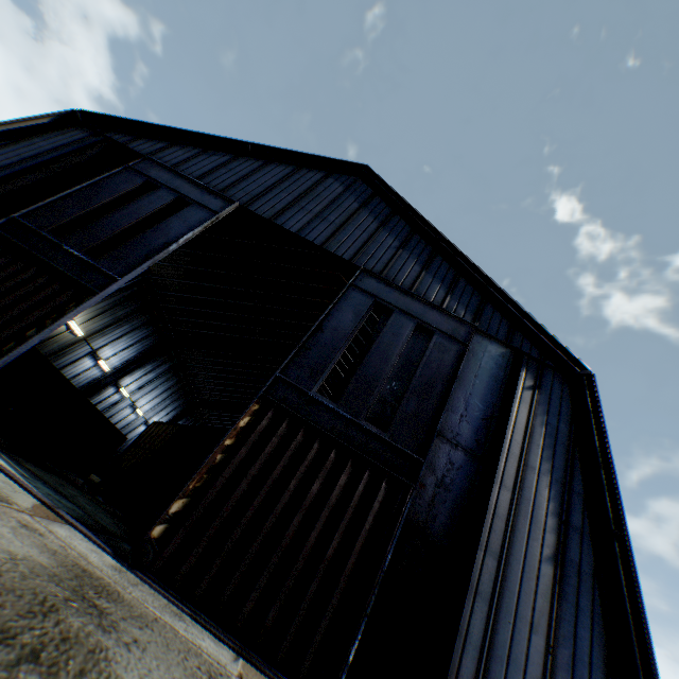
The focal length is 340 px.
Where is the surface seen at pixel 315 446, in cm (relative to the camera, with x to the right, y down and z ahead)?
(-60, 267, 852)

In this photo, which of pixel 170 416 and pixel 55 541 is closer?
pixel 55 541

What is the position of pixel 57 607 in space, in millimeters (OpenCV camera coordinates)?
(-2680, 2549, 3230)

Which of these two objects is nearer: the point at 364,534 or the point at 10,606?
the point at 10,606

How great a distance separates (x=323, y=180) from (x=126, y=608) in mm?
15856

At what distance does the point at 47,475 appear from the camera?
35.0 feet

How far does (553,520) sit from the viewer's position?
8.66 meters

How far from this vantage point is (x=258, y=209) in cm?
1375

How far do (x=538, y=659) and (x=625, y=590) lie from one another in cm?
282

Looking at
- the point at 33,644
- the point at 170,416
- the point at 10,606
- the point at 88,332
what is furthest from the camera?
the point at 170,416

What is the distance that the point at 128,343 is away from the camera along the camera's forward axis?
2586 cm

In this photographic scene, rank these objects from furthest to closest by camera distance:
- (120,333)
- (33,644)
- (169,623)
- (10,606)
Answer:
(120,333)
(169,623)
(10,606)
(33,644)

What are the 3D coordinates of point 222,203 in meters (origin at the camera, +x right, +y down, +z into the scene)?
(-4.60, -5.35, 13.33)

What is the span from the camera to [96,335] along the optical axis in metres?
23.0

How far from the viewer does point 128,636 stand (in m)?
3.66

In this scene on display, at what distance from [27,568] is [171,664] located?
1.85 m

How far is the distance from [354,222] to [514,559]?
41.0 feet

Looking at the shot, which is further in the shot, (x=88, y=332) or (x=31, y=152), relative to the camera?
(x=88, y=332)

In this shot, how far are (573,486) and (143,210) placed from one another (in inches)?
643

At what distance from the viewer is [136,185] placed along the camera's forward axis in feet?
42.7

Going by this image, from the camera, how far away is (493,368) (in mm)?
11133

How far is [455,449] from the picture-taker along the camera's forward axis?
929 centimetres

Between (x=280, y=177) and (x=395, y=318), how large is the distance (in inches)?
351
